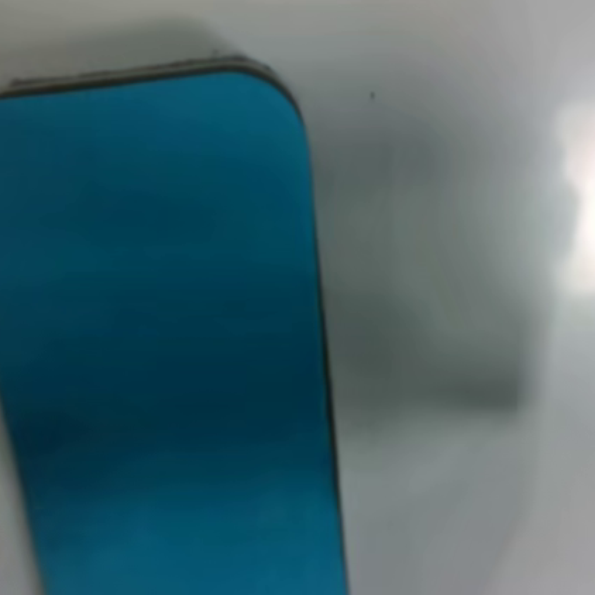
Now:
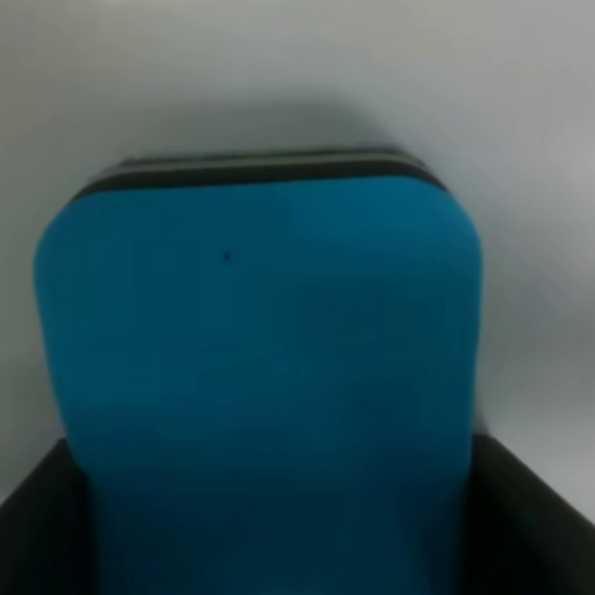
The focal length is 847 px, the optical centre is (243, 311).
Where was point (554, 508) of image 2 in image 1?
moved
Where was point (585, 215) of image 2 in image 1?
out of view
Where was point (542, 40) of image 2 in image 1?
out of view
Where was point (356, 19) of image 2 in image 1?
out of view
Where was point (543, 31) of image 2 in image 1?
out of view
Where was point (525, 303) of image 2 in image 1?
out of view
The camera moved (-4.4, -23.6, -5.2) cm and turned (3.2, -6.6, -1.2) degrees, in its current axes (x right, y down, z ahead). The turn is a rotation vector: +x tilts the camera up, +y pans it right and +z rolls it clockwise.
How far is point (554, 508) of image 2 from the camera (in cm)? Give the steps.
In image 1: it moved, so can't triangulate
Estimated depth ≈ 10.7 cm
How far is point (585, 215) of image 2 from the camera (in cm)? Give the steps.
In image 1: out of view, so can't triangulate
Estimated depth ≈ 11.5 cm
